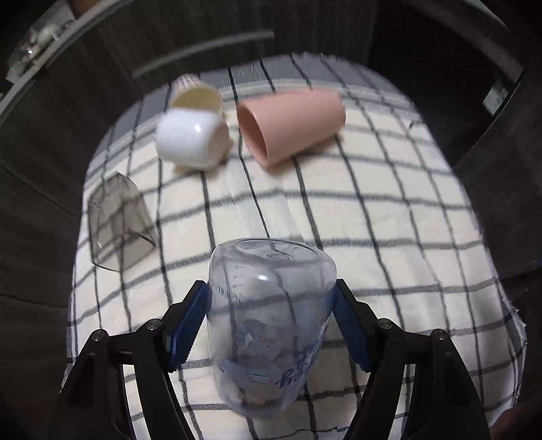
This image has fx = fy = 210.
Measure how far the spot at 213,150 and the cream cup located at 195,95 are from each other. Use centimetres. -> 8.6 cm.
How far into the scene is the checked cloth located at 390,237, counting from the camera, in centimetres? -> 18.3 cm.
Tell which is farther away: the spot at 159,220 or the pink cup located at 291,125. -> The spot at 159,220.
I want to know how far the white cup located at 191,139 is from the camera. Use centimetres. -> 17.8 cm.
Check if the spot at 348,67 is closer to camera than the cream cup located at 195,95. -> No.
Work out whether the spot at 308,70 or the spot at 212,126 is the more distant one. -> The spot at 308,70.
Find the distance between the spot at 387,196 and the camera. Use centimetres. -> 19.7 cm.
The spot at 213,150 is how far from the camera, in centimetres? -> 19.8 cm.
